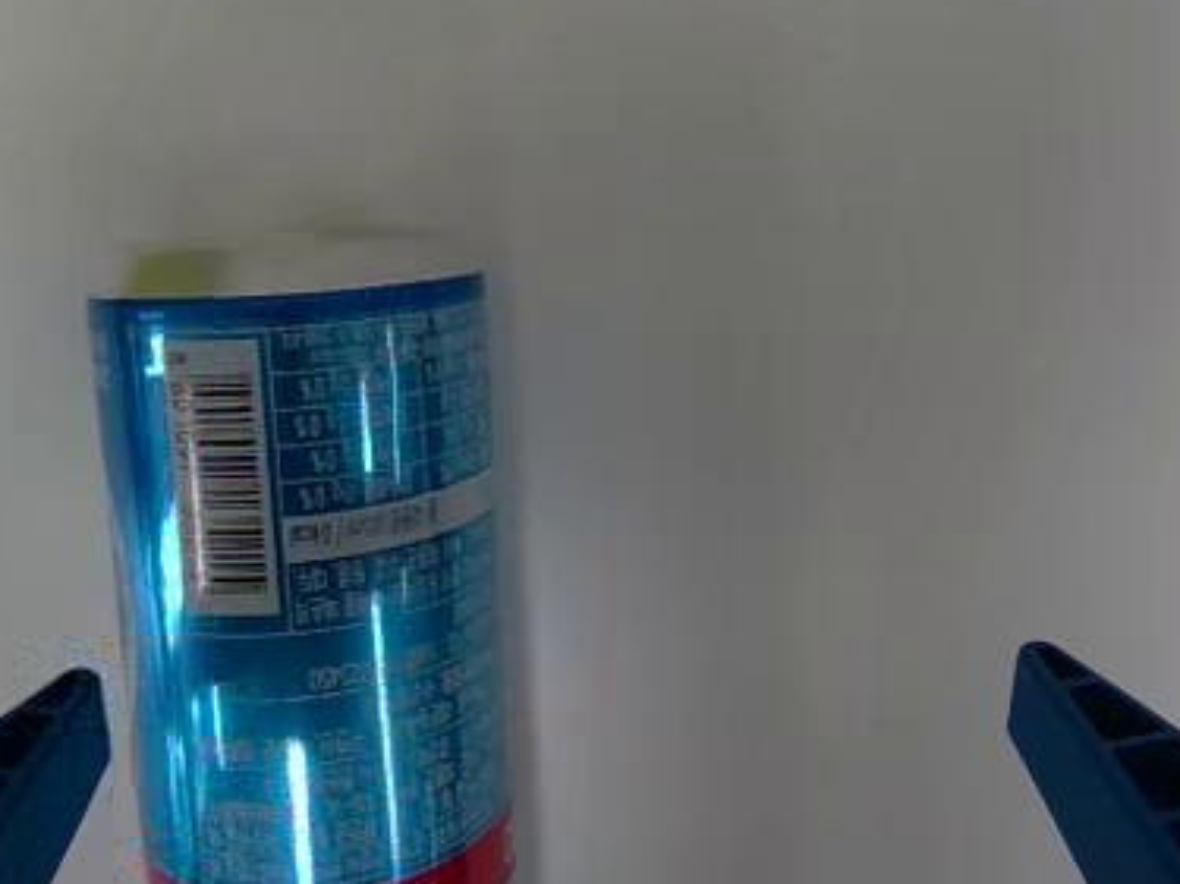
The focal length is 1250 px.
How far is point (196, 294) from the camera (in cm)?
14.3
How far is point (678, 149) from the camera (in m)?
0.19
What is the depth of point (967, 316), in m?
0.19
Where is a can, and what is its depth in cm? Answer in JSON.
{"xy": [319, 775], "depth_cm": 15.0}
